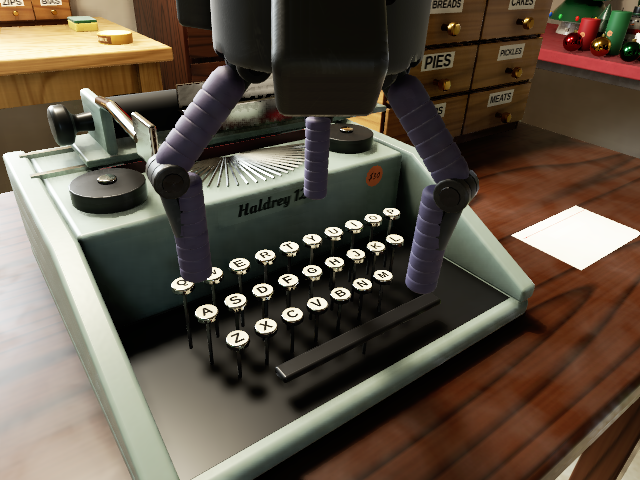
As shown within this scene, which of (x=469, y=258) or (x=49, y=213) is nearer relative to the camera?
(x=49, y=213)

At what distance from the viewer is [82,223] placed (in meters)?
0.299

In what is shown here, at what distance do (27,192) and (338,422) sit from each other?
0.252 meters

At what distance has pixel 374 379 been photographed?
0.988 feet

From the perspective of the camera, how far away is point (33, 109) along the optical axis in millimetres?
1779

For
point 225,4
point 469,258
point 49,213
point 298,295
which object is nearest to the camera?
point 225,4

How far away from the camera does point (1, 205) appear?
0.519m

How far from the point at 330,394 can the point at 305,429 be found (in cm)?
2.8

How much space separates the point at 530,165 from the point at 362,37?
2.131 feet

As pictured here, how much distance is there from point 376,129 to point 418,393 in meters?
0.395

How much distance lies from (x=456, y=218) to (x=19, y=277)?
379 mm

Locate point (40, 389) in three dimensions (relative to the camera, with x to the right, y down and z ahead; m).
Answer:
(-0.178, 0.095, 0.312)

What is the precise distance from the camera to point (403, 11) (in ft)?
0.527

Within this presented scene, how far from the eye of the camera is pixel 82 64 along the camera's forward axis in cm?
120.4

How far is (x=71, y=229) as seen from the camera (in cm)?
29.7

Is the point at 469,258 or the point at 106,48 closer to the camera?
the point at 469,258

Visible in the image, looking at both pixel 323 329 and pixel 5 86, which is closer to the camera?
pixel 323 329

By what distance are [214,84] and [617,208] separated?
55.2cm

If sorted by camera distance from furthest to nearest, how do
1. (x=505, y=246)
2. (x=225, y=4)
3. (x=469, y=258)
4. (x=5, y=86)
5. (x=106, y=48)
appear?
(x=106, y=48) > (x=5, y=86) > (x=505, y=246) > (x=469, y=258) > (x=225, y=4)

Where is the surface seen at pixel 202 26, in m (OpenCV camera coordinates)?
(-0.049, -0.088, 0.202)

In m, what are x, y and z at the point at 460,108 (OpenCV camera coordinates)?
(0.199, -0.186, 0.693)

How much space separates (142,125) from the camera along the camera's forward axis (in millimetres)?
267

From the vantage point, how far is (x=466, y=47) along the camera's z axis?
64.4 centimetres
